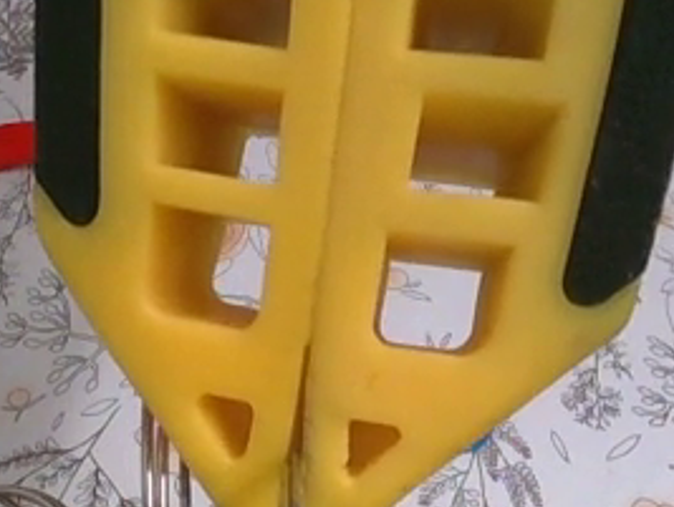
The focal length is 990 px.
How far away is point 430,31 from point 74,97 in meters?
0.031

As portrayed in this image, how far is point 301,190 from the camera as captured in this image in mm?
81

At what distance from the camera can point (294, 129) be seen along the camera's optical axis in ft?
0.259

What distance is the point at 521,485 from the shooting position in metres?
0.285

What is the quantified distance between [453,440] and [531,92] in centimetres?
3.1

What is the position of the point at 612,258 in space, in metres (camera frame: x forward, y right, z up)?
(0.080, 0.022, 0.000)

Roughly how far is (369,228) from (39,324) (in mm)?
257

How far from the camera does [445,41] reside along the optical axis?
0.088 metres

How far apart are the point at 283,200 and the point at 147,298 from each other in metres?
0.016

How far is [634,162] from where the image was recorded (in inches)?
3.05

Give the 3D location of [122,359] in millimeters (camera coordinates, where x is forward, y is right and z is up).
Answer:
(89, -20, -10)

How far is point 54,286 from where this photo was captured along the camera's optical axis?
1.077 feet

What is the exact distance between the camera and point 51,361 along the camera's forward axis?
306 millimetres

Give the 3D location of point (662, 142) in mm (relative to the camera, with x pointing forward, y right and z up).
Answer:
(77, 25, 8)

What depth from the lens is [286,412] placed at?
0.286 ft

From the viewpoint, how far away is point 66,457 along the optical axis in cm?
28.3
